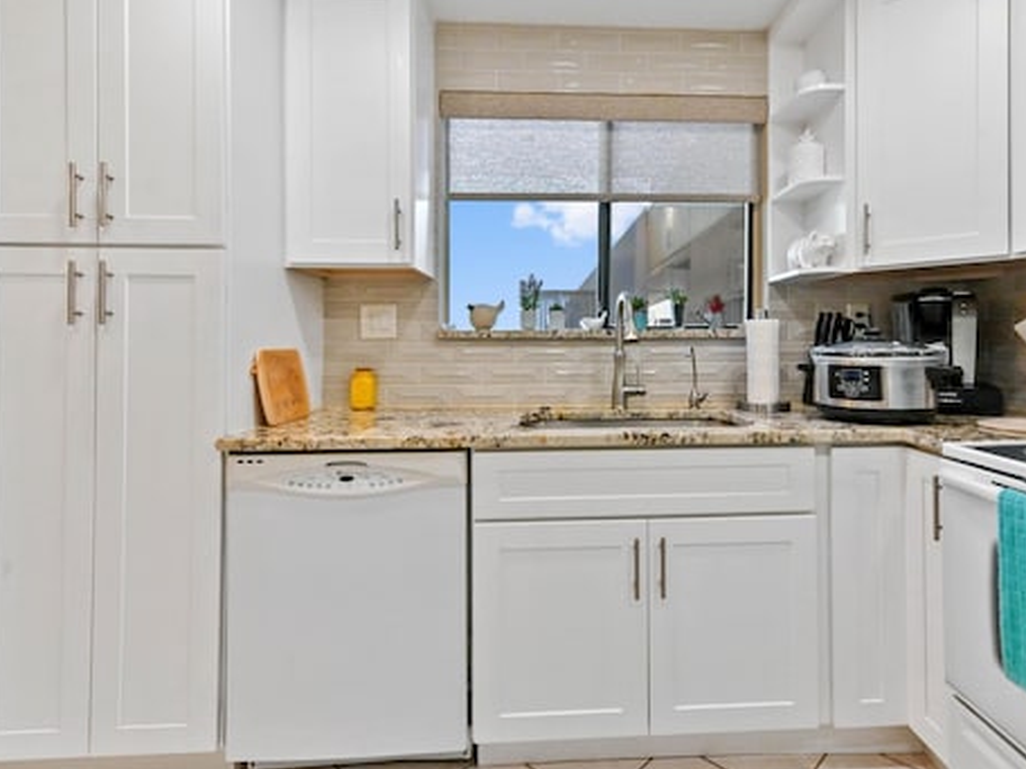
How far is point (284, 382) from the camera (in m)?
1.931
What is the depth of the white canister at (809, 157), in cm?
224.2
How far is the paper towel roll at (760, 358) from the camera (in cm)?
224.4
